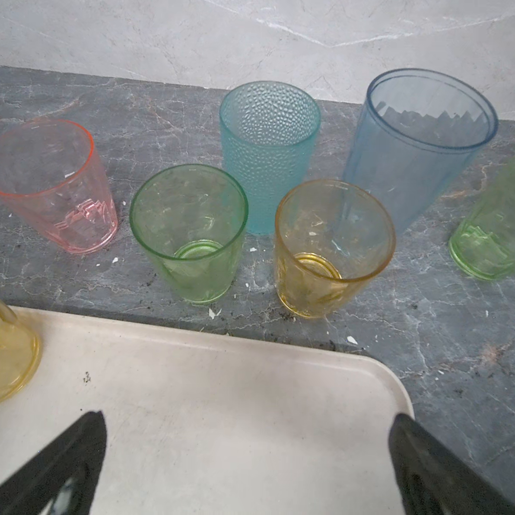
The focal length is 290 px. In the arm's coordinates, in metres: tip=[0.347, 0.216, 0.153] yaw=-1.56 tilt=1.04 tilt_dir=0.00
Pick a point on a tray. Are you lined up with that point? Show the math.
Tray: pixel (249, 427)
Going straight down, the gripper lands at: (246, 446)
Gap right in the picture ≈ 0.002 m
Gap up in the picture ≈ 0.011 m
Picture right, in the arm's axes = (cos(yaw), sin(yaw)) = (cos(-1.56), sin(-1.56)) = (0.011, -1.000)
Picture up, in the arm's axes = (-sin(yaw), cos(yaw)) = (1.000, 0.011)
Move = gap right · picture right + gap up · picture up = 0.002 · (0.011, -1.000) + 0.011 · (1.000, 0.011) = (0.011, -0.002) m
New position = tip + move = (0.347, 0.216) + (0.011, -0.002) = (0.358, 0.214) m
Length of the move = √(0.011² + (-0.002)²) = 0.011 m
Lined up (within 0.02 m)? 0.011 < 0.02, so yes
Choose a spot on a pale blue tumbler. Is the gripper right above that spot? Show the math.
Pale blue tumbler: pixel (269, 114)
Going straight down, the gripper lands at: (246, 446)
Gap right in the picture ≈ 0.015 m
Gap up in the picture ≈ 0.228 m
Picture right, in the arm's axes = (cos(yaw), sin(yaw)) = (cos(-1.56), sin(-1.56)) = (0.011, -1.000)
Picture up, in the arm's axes = (-sin(yaw), cos(yaw)) = (1.000, 0.011)
Move = gap right · picture right + gap up · picture up = 0.015 · (0.011, -1.000) + 0.228 · (1.000, 0.011) = (0.228, -0.012) m
New position = tip + move = (0.347, 0.216) + (0.228, -0.012) = (0.575, 0.204) m
Length of the move = √(0.228² + (-0.012)²) = 0.228 m
Lined up (within 0.02 m)? 0.228 ≥ 0.02, so no
